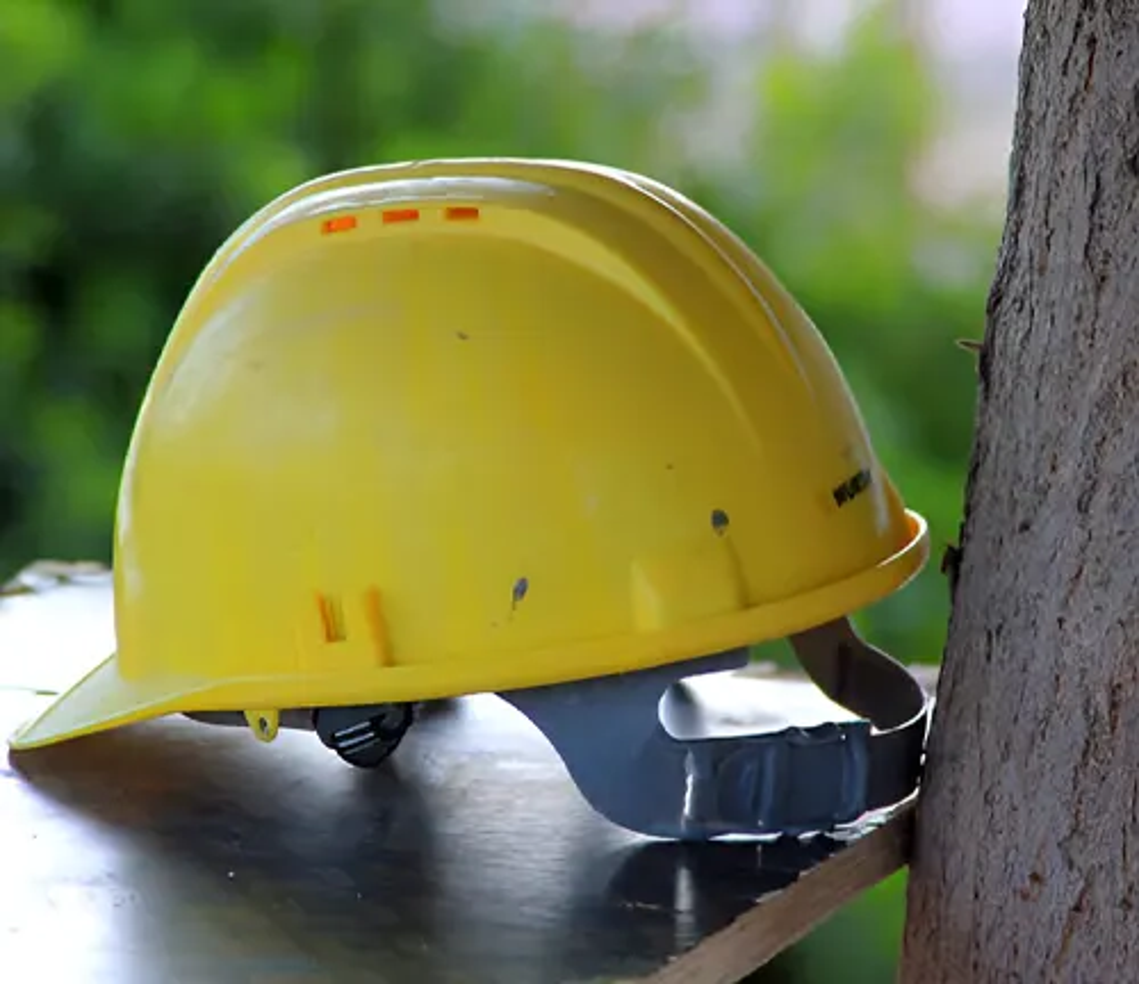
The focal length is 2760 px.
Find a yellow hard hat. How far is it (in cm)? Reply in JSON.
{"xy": [497, 474], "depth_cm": 82.3}
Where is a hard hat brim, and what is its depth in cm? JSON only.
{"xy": [597, 661], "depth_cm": 81.4}
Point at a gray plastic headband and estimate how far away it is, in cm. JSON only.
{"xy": [736, 766], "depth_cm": 83.7}
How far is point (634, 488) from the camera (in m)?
0.822
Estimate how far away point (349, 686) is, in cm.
82.7
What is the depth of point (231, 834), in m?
0.870
